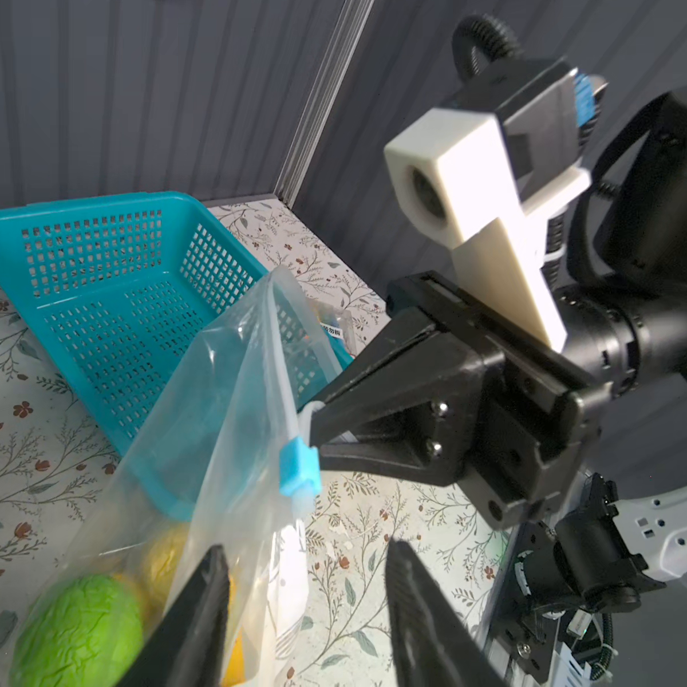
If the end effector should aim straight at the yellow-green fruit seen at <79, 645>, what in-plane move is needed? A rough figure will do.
Roughly 12 centimeters left and 13 centimeters down.
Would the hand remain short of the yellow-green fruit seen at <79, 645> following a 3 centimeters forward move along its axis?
Yes.
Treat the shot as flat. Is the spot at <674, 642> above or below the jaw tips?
In the shot, the spot at <674, 642> is below the jaw tips.
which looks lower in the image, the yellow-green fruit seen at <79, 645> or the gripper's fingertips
In the image, the yellow-green fruit seen at <79, 645> appears lower than the gripper's fingertips.
